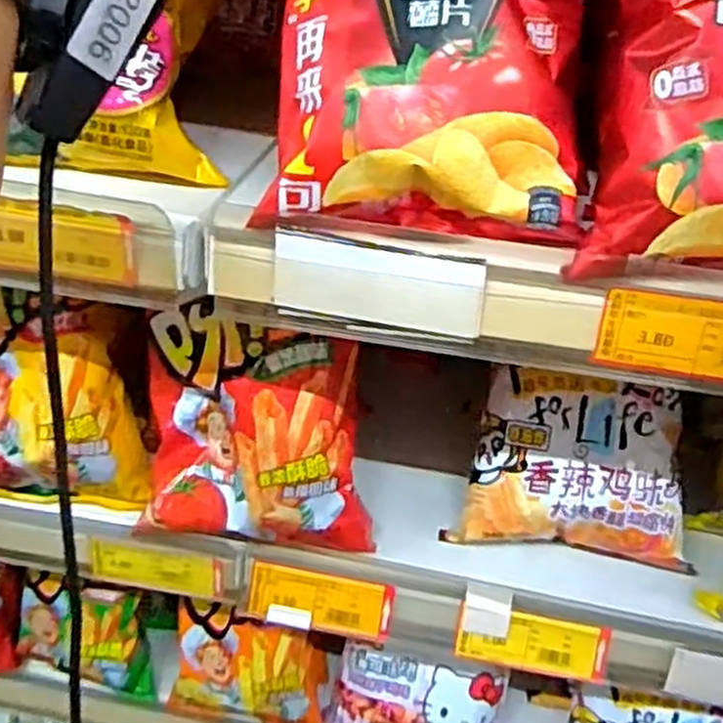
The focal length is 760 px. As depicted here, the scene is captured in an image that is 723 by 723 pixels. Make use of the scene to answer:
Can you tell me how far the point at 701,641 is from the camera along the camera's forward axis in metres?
0.474

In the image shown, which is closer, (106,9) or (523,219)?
(106,9)

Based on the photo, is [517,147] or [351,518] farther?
[351,518]

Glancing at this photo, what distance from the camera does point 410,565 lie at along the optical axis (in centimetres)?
50.7

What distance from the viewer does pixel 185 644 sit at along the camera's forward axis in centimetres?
64.7

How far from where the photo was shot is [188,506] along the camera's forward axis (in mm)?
510

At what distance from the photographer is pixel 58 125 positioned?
274mm

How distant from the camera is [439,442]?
0.756 metres

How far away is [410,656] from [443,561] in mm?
157

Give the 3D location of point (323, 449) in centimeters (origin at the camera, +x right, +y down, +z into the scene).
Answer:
(-2.4, 5.6, 48.1)

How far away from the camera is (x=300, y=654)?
0.636 m

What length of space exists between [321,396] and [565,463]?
6.57 inches

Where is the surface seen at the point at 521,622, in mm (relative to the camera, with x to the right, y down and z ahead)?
(106, 174, 499)

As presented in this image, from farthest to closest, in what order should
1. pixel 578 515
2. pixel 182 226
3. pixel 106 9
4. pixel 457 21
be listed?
pixel 578 515, pixel 182 226, pixel 457 21, pixel 106 9

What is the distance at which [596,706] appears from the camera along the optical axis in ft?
1.962

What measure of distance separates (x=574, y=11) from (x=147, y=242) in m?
0.231

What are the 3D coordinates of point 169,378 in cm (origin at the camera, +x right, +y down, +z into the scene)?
(-12.8, 1.2, 51.5)

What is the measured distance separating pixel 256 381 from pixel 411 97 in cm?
21.1

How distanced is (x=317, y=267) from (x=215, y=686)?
0.435 m

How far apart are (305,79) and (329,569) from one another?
31.6 centimetres

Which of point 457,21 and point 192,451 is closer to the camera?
point 457,21

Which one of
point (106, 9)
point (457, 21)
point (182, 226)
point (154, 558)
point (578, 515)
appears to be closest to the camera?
point (106, 9)

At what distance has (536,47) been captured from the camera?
0.347m
